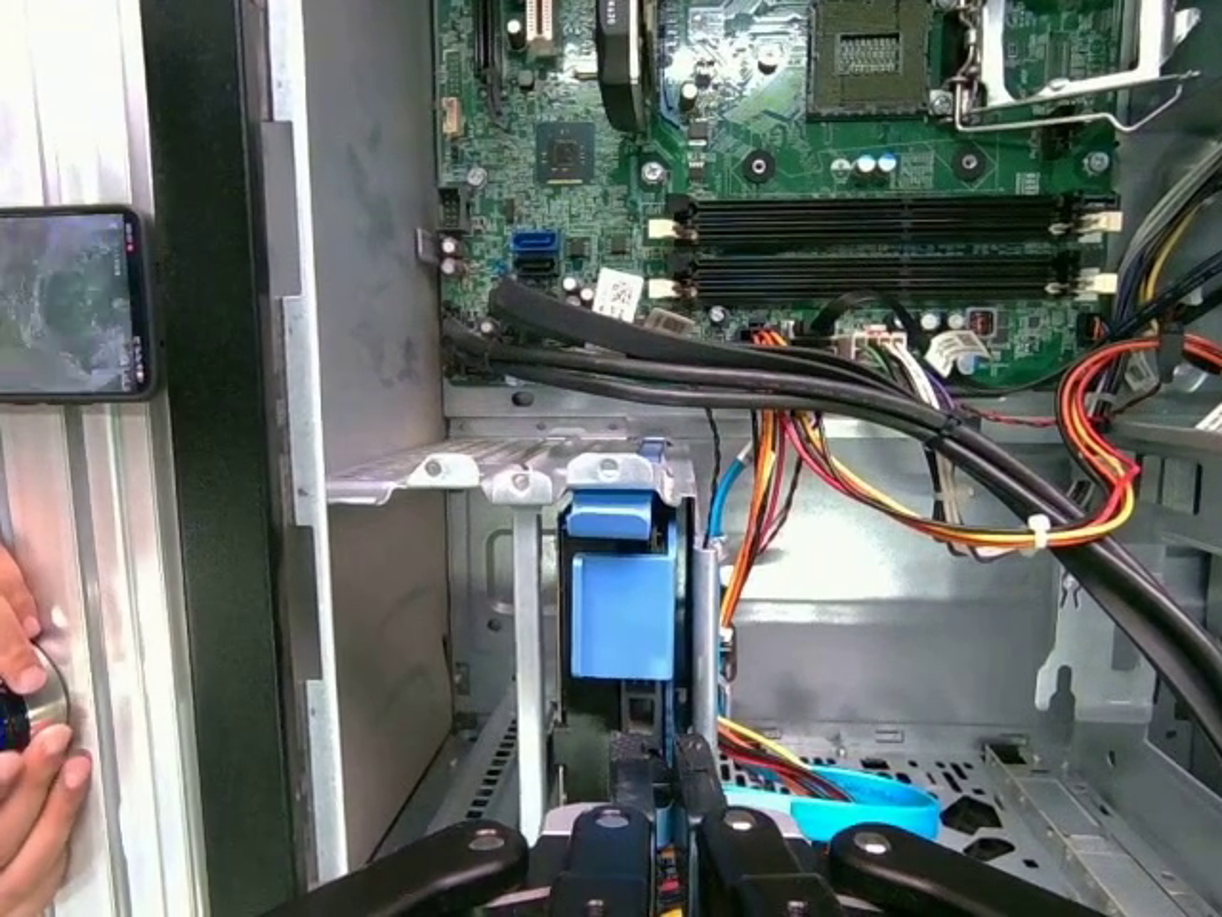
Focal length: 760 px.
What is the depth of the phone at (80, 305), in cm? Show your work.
Physical size ≈ 8.0 cm
Edge pixels: (80, 205), (80, 400)
Size in pixels = 400 - 205 = 195 px
Distance from the camera = focal length * physical size / size in pixels = 760 * 8.0 / 195 = 31.2 cm
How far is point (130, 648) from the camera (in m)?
0.343
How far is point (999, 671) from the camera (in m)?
0.308
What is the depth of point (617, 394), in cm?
22.1
